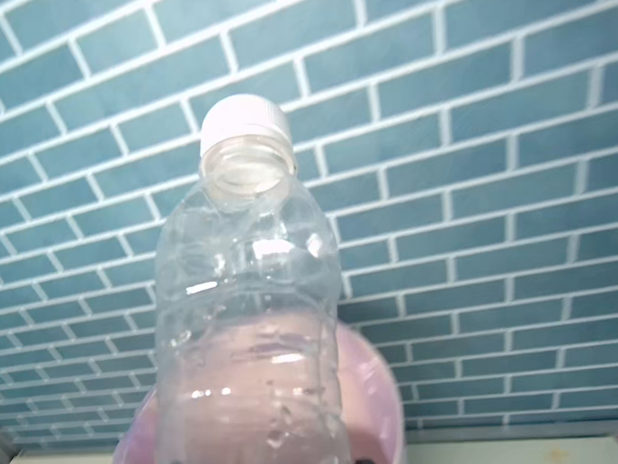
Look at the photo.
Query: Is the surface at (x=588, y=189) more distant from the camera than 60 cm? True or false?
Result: False.
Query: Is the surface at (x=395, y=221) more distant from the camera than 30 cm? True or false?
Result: True.
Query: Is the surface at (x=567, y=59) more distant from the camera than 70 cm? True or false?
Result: False.
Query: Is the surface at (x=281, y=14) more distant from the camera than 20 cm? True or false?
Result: True.
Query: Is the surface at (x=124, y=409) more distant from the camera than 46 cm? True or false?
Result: True.
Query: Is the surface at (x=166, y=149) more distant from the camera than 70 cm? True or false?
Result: False.
